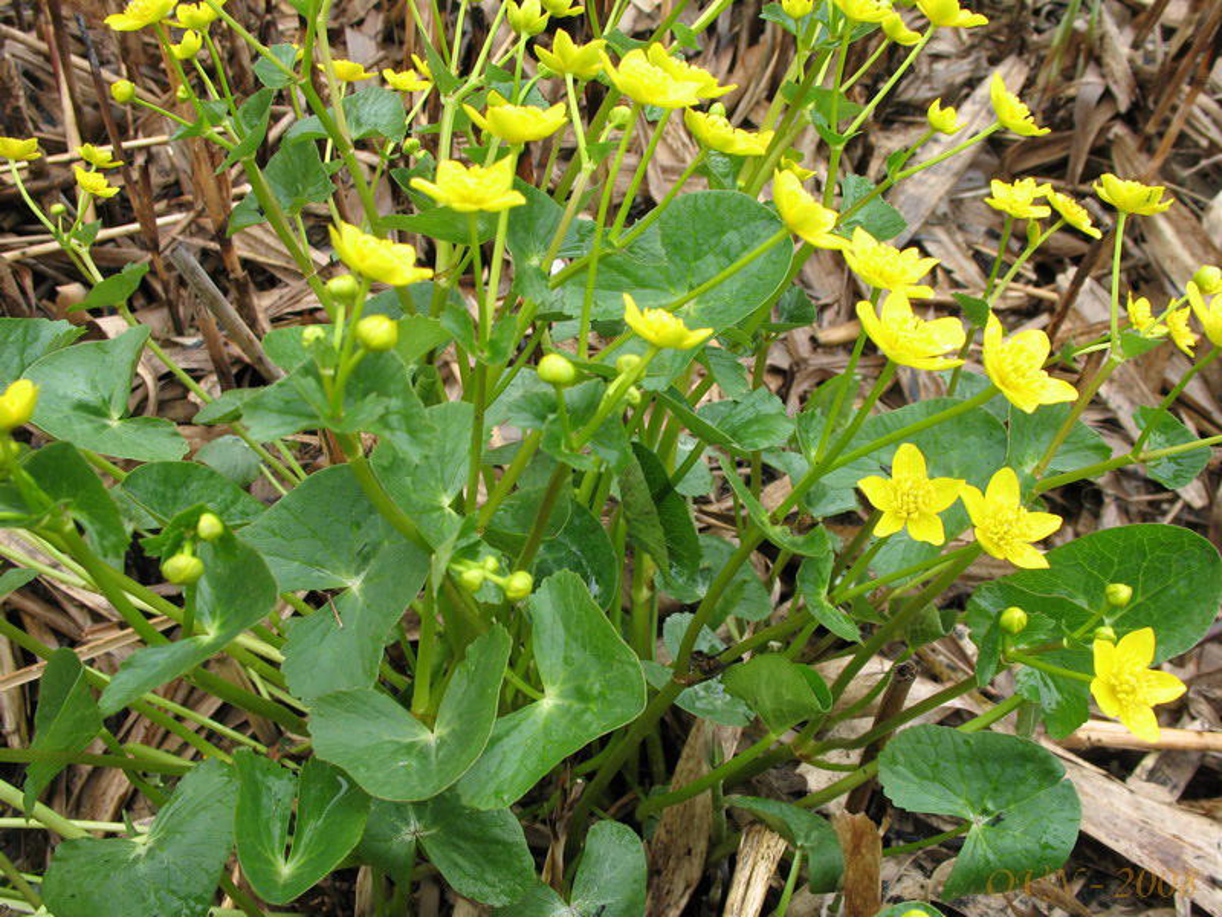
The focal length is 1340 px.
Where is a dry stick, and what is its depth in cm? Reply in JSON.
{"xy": [223, 312], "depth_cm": 60.6}
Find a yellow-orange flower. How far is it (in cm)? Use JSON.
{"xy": [1132, 682], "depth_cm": 44.8}
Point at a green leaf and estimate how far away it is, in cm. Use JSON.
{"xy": [345, 563], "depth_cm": 47.5}
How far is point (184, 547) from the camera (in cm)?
41.0
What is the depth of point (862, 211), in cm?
57.7
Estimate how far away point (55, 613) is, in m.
0.663
